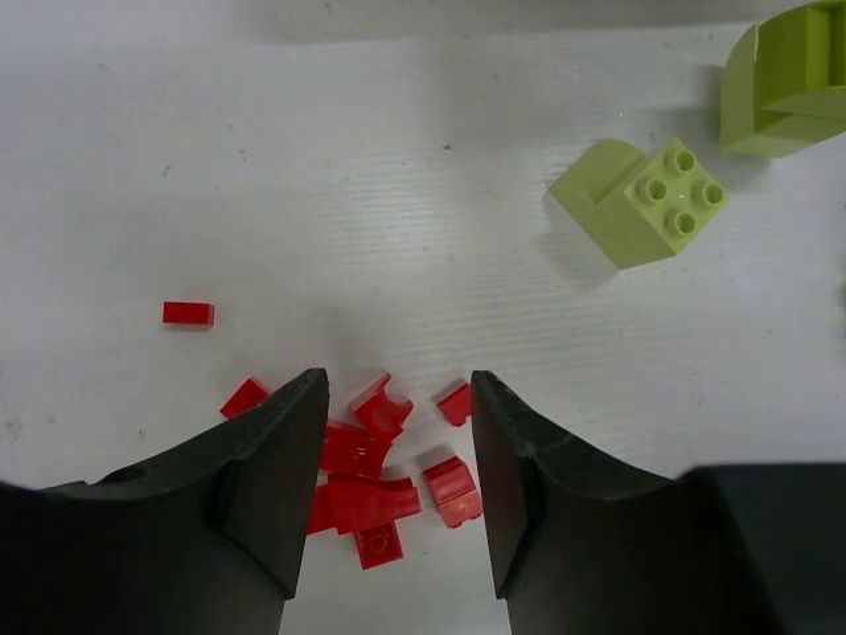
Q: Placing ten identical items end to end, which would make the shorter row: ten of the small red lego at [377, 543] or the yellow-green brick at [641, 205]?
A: the small red lego
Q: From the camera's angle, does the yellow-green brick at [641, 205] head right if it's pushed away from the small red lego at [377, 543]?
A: yes
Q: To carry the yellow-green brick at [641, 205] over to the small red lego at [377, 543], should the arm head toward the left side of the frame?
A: yes
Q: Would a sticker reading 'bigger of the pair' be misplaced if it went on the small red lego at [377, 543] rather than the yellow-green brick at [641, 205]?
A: yes
